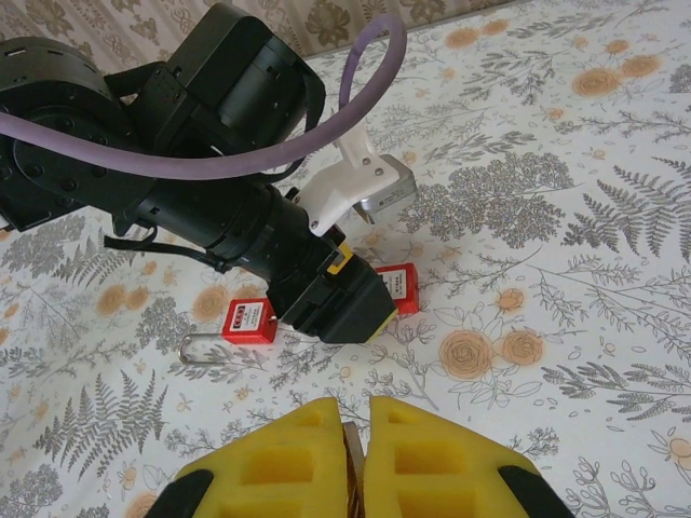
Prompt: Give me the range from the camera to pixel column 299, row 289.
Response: 271 mm

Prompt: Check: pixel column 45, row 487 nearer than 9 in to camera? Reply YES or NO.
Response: NO

